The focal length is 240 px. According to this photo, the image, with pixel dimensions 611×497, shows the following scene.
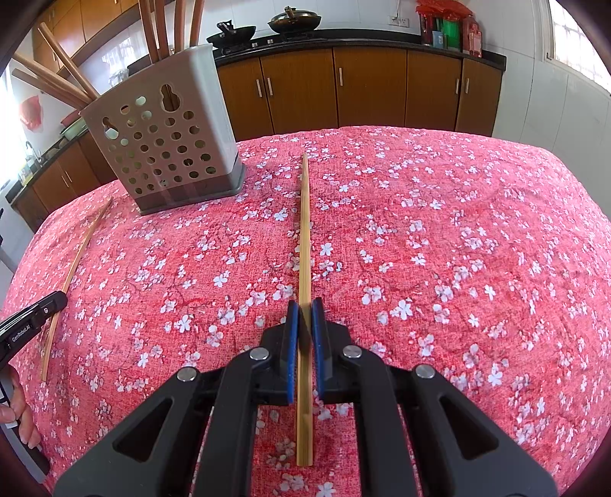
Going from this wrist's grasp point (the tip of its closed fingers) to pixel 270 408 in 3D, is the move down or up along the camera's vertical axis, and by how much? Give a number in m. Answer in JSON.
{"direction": "down", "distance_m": 0.042}

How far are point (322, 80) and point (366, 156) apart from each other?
3.674 feet

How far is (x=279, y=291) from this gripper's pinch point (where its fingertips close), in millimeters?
23

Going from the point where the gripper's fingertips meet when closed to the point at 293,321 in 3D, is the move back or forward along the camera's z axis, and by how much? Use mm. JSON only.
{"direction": "back", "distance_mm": 32}

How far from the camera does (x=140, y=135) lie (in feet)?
0.50

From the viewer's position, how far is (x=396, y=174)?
20.9cm

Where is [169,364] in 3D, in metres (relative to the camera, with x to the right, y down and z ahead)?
(-0.082, 0.069, 0.112)

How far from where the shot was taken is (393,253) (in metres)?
0.15

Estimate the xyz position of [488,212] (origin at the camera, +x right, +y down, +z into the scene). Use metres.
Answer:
(0.168, -0.033, 0.166)

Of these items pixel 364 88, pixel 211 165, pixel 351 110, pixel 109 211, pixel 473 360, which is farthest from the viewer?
pixel 351 110

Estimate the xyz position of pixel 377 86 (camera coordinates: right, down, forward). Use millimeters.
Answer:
(397, -899, 1038)

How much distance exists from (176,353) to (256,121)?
1.36 meters

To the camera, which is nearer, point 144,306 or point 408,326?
point 408,326

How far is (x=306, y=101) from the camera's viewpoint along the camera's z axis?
1.12m

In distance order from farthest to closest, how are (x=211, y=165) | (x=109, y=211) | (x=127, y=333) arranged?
(x=109, y=211) > (x=211, y=165) > (x=127, y=333)

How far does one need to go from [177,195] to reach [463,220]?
267mm

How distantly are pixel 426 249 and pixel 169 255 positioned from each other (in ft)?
0.64

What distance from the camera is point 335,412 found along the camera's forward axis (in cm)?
9.2

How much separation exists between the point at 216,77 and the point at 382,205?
0.18 metres

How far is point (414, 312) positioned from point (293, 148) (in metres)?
0.22

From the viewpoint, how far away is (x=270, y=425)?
9.0 cm

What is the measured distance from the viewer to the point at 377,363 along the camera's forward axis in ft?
0.22

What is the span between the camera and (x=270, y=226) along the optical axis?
0.585ft

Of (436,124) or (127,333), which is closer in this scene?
(127,333)

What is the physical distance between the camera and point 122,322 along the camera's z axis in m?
0.13

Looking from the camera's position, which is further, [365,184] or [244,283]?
[365,184]

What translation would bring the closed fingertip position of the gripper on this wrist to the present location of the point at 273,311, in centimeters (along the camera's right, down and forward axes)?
(-1.9, 0.0, 0.3)
